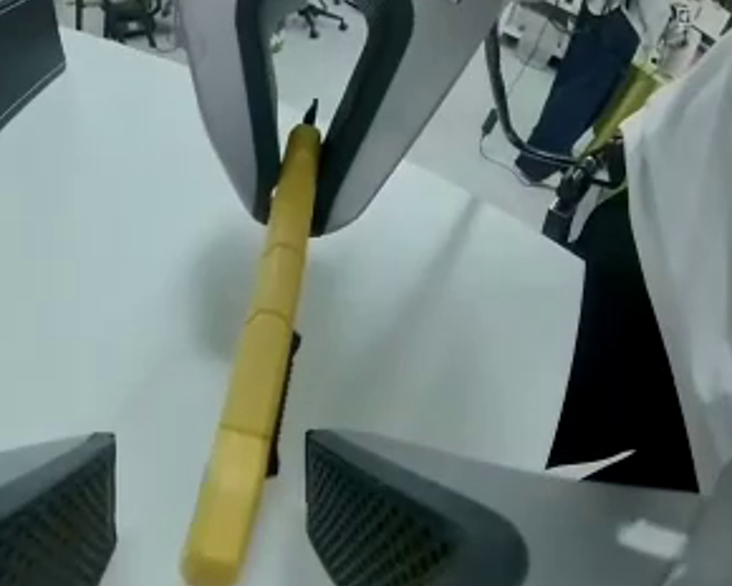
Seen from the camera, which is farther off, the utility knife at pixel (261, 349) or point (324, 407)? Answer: Point (324, 407)
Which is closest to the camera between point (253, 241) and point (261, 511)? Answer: Point (261, 511)
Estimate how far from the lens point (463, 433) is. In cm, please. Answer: 17.0 centimetres
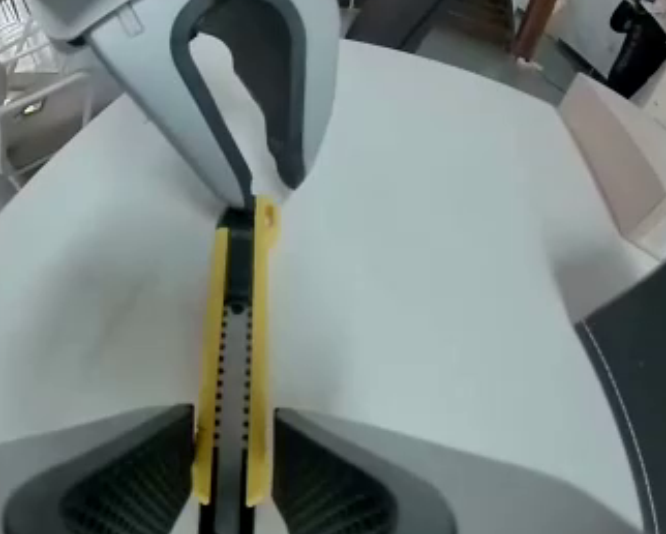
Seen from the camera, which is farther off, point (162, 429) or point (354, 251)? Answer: Point (354, 251)
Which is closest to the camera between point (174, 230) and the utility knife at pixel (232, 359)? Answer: The utility knife at pixel (232, 359)
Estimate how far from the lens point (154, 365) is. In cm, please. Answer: 11.7 centimetres
